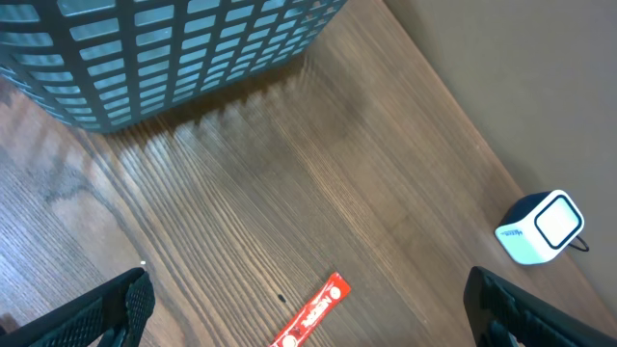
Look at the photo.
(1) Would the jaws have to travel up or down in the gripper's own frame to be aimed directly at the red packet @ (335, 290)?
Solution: Down.
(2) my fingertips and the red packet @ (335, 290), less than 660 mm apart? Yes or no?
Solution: Yes.
